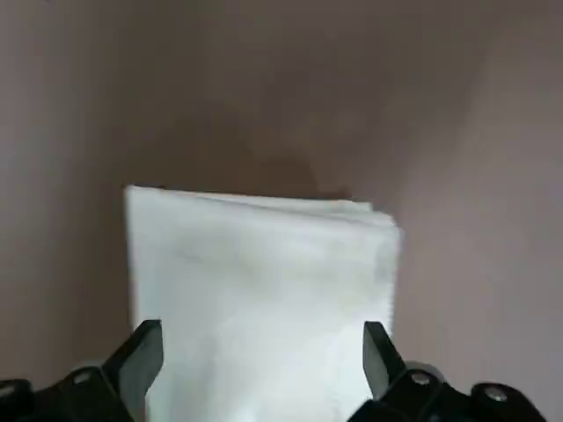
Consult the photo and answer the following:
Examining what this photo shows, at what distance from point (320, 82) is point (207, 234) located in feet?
0.451

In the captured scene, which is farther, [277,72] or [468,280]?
[468,280]

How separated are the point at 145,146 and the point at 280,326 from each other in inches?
6.46

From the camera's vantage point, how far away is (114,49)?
21.6 centimetres

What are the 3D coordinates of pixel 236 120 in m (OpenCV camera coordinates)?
(-0.033, -0.069, 0.244)

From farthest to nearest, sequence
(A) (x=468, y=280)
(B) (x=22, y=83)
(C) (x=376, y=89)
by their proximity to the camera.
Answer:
(A) (x=468, y=280), (C) (x=376, y=89), (B) (x=22, y=83)

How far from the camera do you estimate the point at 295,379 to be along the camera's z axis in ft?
0.884

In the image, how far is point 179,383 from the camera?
26.1cm

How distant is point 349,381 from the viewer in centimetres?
26.9

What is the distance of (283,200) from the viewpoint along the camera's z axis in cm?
26.4

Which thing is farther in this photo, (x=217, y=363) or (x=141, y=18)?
(x=217, y=363)

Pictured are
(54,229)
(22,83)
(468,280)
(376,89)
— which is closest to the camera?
(22,83)

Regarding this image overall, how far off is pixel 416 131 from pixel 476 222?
108 millimetres

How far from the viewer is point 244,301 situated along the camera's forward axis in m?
0.253

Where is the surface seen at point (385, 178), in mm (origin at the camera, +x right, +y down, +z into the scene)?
(85, -31, 282)

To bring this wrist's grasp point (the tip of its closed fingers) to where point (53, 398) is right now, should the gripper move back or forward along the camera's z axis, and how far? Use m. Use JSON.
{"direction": "back", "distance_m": 0.062}

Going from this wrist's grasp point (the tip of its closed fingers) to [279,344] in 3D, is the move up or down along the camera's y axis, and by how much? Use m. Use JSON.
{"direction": "down", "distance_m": 0.049}

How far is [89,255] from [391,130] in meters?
0.248

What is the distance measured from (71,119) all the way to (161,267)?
0.114m

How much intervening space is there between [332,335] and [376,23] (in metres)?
0.237

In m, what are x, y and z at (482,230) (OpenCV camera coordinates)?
(0.186, 0.014, 0.315)

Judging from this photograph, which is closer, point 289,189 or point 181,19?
point 181,19

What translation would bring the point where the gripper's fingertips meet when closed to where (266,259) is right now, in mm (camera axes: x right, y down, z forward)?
(-4, -19, 92)

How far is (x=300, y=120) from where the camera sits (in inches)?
10.00

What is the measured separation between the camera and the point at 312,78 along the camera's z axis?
248 millimetres

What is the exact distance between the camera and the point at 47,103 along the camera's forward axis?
0.216m

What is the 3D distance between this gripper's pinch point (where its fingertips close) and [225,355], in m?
0.124
